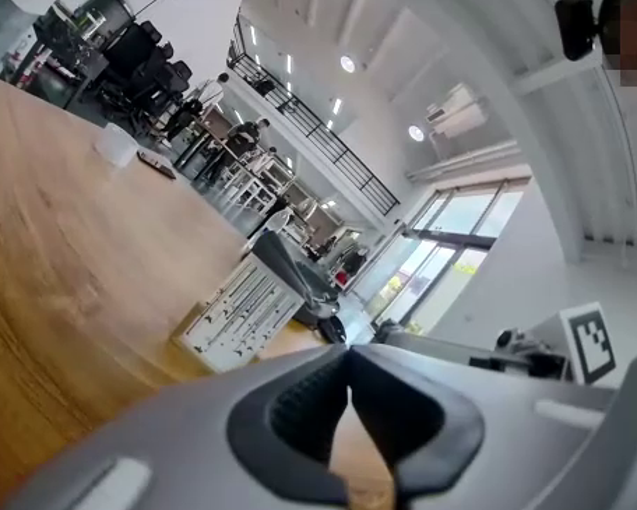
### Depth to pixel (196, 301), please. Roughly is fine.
about 0.3m

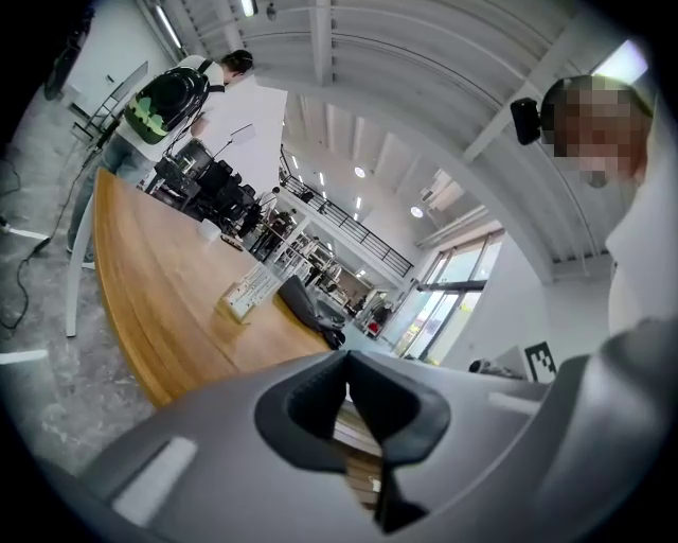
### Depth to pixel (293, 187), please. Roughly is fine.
about 6.1m

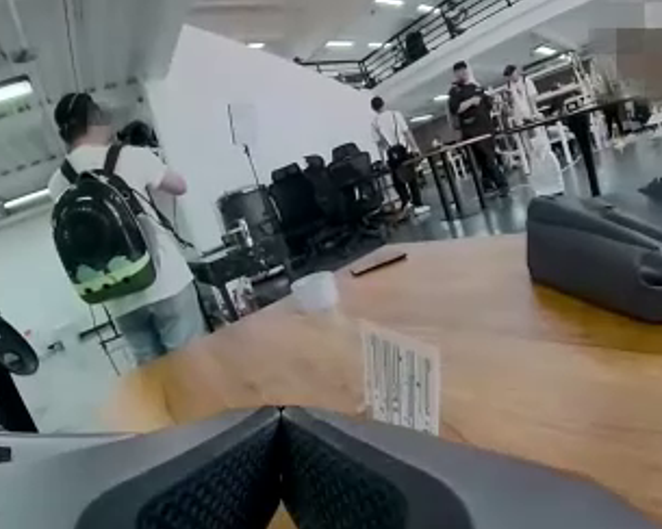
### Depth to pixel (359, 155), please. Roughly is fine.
about 3.5m

